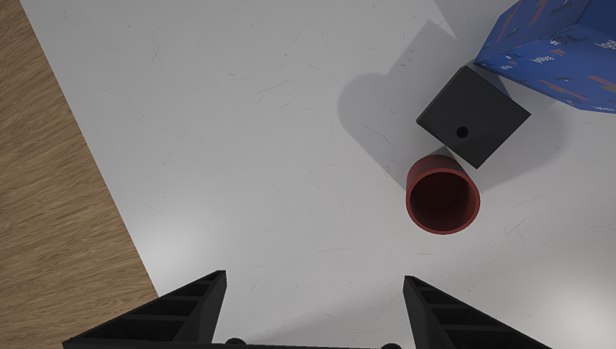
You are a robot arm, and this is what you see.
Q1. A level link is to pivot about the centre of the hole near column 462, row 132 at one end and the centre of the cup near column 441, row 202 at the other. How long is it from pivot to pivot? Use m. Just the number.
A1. 0.060

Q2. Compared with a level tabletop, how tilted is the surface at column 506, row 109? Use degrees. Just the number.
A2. 0

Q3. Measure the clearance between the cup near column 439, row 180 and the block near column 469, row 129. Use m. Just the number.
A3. 0.007

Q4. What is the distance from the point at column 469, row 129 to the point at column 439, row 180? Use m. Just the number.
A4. 0.069

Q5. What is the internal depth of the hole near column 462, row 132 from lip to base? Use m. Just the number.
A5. 0.010

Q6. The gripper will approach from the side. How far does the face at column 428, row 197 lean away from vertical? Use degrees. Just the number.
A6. 90

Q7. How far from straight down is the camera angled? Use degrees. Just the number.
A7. 21

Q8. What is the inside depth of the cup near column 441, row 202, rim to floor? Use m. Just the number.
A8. 0.067

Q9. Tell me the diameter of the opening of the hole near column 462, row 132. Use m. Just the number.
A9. 0.011

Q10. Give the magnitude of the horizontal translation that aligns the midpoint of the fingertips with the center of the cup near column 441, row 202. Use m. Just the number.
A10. 0.071

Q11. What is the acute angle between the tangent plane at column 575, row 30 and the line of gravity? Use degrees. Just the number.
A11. 1

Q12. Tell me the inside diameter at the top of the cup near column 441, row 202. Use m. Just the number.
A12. 0.055

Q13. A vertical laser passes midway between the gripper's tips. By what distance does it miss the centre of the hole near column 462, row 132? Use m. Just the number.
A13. 0.087

